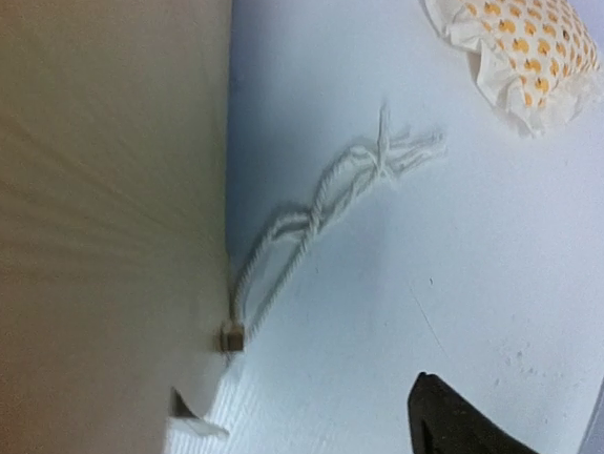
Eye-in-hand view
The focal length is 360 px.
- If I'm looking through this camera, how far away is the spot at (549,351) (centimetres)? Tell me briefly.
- Depth: 27.8cm.
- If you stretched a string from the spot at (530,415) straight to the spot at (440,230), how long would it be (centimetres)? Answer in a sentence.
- My estimate is 20.9cm.
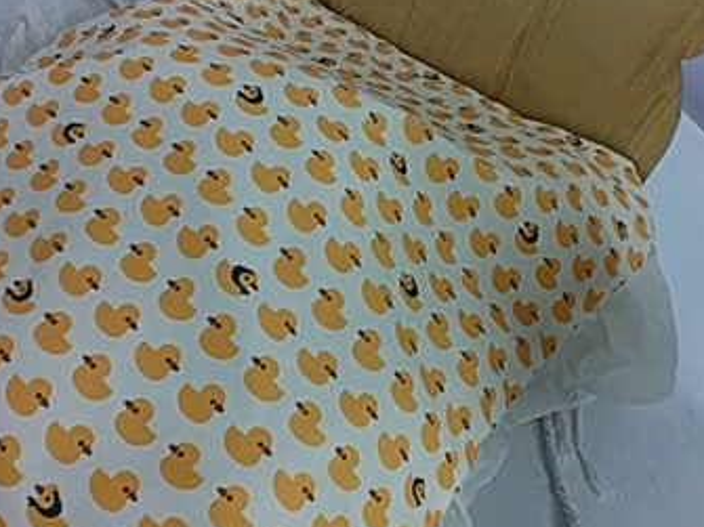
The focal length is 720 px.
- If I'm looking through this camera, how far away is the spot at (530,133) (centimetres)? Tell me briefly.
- Depth: 43.7cm.
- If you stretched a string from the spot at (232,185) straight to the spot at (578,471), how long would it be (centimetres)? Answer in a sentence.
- My estimate is 28.9cm.
